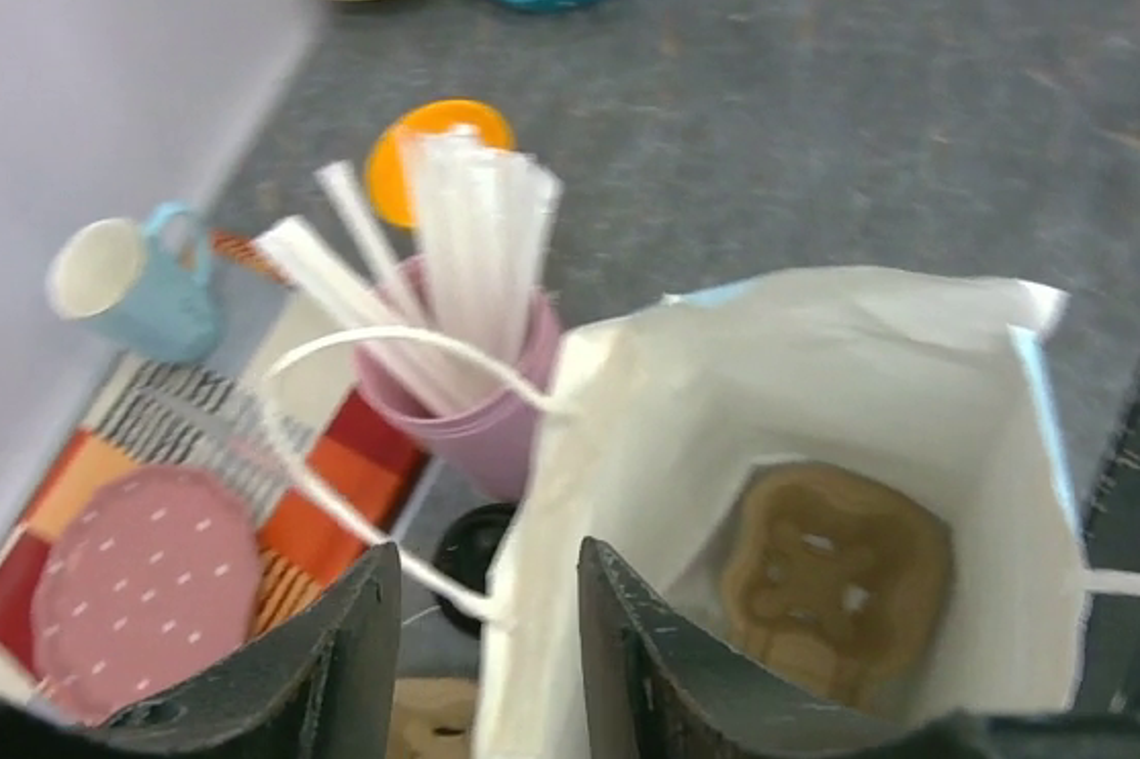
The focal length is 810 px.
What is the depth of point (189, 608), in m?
0.580
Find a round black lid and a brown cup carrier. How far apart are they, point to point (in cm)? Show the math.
Round black lid: pixel (481, 547), depth ~ 52.4 cm
Brown cup carrier: pixel (834, 575), depth ~ 43.0 cm
Difference in the image plane ~ 19.1 cm
Depth difference = 52.4 - 43.0 = 9.4 cm
Straight-line distance = sqrt(difference in the image plane**2 + depth difference**2) = sqrt(19.1**2 + 9.4**2) = 21.3 cm
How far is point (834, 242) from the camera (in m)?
0.531
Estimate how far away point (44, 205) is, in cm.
63.5
